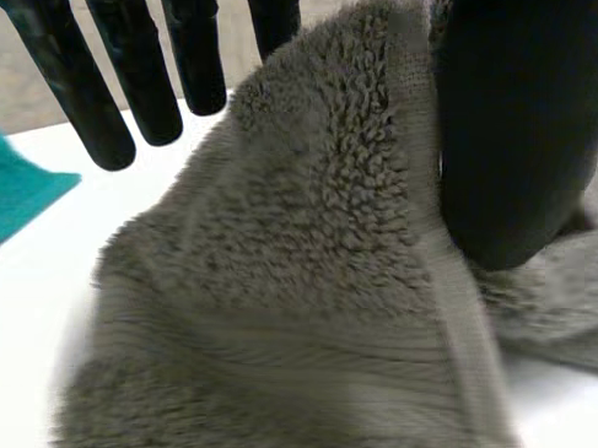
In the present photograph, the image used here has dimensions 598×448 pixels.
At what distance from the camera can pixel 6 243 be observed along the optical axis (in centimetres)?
25.6

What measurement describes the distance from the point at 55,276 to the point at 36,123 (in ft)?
1.376

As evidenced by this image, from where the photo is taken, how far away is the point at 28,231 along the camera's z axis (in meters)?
0.269

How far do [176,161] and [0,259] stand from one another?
0.148 meters

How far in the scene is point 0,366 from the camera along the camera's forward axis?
17.4cm

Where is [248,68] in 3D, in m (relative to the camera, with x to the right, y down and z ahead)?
(-0.066, -0.203, 0.618)

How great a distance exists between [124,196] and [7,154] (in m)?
0.103

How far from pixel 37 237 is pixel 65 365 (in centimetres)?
11.8

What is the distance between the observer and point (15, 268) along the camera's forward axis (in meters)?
0.234

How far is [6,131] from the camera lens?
0.554 metres

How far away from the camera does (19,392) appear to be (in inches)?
6.43

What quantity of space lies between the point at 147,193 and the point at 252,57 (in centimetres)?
36.5

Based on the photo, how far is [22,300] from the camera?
8.24 inches

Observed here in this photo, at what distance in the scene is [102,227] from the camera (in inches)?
10.55

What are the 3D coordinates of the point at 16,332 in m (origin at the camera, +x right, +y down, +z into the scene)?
(-0.116, 0.044, 0.191)

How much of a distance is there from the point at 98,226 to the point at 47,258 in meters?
0.036

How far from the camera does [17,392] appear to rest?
0.163 meters

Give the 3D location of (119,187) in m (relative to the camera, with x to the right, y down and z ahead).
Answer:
(-0.122, -0.025, 0.320)
